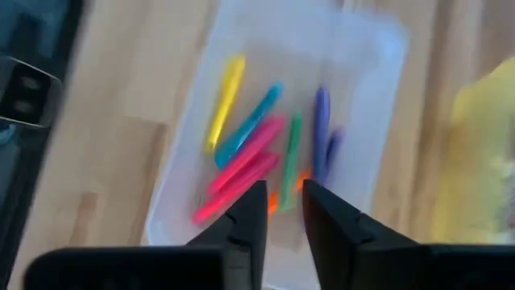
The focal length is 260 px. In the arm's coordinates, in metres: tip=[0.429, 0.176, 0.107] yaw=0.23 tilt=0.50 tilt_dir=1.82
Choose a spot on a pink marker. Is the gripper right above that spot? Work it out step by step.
Pink marker: pixel (263, 163)
Spot straight below the gripper: (275, 186)
Offset right in the picture ≈ -0.010 m
Offset up in the picture ≈ 0.018 m
Picture right, in the arm's axes = (cos(yaw), sin(yaw)) = (cos(0.23), sin(0.23)) = (0.974, 0.228)
Picture up, in the arm's axes = (-sin(yaw), cos(yaw)) = (-0.228, 0.974)
Move = offset right · picture right + offset up · picture up = -0.010 · (0.974, 0.228) + 0.018 · (-0.228, 0.974) = (-0.014, 0.015) m
Target = tip + move = (0.429, 0.176) + (-0.014, 0.015) = (0.415, 0.191) m
Distance to move = √((-0.014)² + 0.015²) = 0.021 m
Lined up (within 0.02 m)? 0.021 ≥ 0.02, so no
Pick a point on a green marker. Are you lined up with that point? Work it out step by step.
Green marker: pixel (286, 196)
Spot straight below the gripper: (275, 186)
Offset right in the picture ≈ 0.008 m
Offset up in the picture ≈ -0.008 m
Picture right, in the arm's axes = (cos(yaw), sin(yaw)) = (cos(0.23), sin(0.23)) = (0.974, 0.228)
Picture up, in the arm's axes = (-sin(yaw), cos(yaw)) = (-0.228, 0.974)
Move = offset right · picture right + offset up · picture up = 0.008 · (0.974, 0.228) + (-0.008) · (-0.228, 0.974) = (0.010, -0.006) m
Target = tip + move = (0.429, 0.176) + (0.010, -0.006) = (0.439, 0.170) m
Distance to move = √(0.010² + (-0.006)²) = 0.012 m
Lined up (within 0.02 m)? 0.012 < 0.02, so yes
